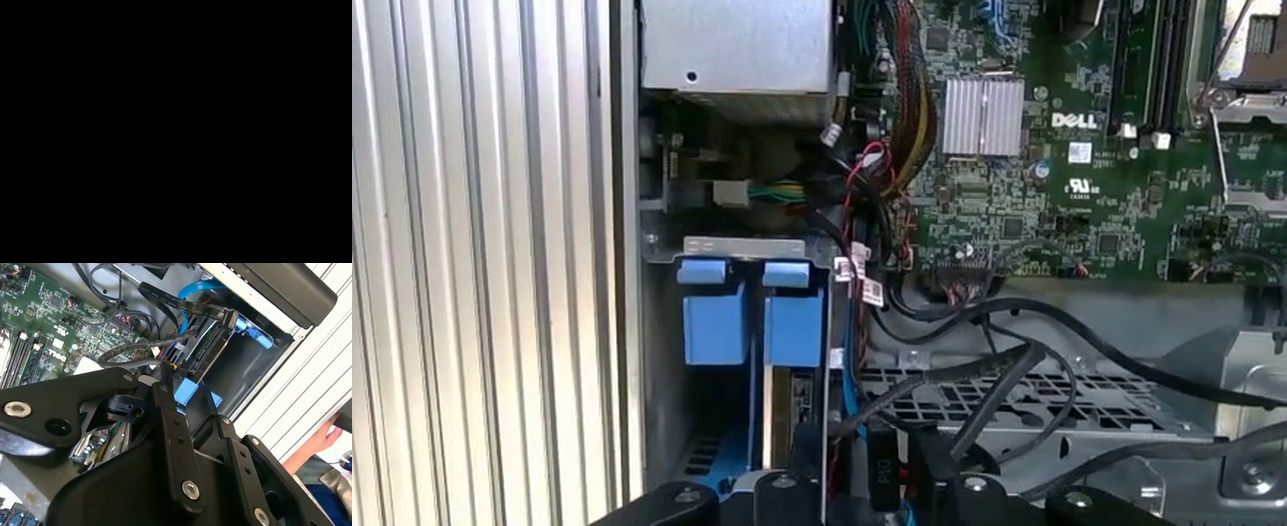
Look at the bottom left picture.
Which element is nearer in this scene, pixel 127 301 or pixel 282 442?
pixel 127 301

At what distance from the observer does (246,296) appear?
0.173 metres

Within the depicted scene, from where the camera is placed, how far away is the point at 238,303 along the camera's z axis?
0.635 ft

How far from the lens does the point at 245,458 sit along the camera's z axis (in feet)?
0.303

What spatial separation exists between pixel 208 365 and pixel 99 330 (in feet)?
0.610

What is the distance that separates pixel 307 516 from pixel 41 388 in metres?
0.108

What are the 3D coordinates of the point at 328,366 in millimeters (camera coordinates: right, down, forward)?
(271, -48, 382)

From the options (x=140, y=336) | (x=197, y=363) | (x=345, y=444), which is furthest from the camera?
(x=345, y=444)

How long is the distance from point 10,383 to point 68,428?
0.333 m

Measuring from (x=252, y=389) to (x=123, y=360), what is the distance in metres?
0.203

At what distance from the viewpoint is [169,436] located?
8.2cm

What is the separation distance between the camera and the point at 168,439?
8.0 centimetres

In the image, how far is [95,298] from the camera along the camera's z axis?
1.002ft

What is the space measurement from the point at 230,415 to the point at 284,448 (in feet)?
1.007

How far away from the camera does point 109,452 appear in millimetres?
352

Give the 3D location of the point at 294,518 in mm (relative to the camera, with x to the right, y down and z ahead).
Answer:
(46, 48, 82)

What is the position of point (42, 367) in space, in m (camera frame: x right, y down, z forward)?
(-0.204, -0.040, 0.333)

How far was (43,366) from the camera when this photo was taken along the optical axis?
1.088 feet

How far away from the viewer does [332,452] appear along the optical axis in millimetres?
617

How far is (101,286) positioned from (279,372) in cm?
32.0

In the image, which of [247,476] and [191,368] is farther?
[191,368]

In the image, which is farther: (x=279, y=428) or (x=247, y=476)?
(x=279, y=428)

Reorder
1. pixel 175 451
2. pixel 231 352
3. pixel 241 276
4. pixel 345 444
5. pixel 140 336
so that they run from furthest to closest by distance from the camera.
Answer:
1. pixel 345 444
2. pixel 140 336
3. pixel 231 352
4. pixel 241 276
5. pixel 175 451
